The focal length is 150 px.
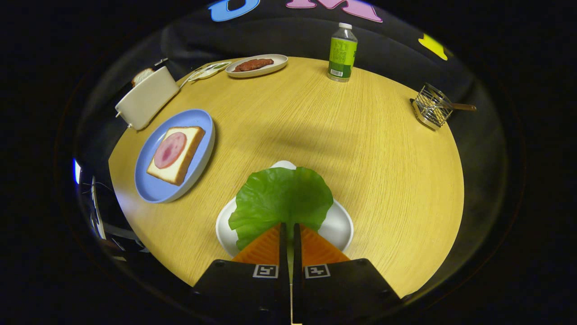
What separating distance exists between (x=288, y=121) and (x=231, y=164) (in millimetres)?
129

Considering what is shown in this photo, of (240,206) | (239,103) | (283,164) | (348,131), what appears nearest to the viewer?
(240,206)

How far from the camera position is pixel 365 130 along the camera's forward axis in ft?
0.759

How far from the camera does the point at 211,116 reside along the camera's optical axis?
0.897 ft

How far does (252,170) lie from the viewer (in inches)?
8.28

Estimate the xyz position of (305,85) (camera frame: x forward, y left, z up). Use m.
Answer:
(0.309, -0.032, 0.235)

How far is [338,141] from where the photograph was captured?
0.222 meters

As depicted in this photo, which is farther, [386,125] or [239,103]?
[239,103]

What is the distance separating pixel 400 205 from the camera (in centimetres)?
16.6

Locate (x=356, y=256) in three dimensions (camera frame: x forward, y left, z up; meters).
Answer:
(0.143, -0.081, -0.128)

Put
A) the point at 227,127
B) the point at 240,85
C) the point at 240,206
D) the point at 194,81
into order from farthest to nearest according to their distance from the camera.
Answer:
the point at 194,81, the point at 240,85, the point at 227,127, the point at 240,206

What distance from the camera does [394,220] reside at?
0.158 meters

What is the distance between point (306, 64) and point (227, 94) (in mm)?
295

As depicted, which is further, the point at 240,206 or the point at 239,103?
the point at 239,103

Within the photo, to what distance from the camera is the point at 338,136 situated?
0.227 metres

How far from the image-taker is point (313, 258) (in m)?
0.079

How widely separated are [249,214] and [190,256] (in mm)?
156

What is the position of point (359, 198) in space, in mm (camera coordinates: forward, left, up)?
(179, -89, -46)

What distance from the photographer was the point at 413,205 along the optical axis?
0.162m

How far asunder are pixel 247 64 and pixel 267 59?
0.261ft

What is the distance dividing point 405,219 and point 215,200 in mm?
279

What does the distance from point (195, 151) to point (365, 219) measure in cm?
28.3

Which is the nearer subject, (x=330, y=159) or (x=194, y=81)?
(x=330, y=159)
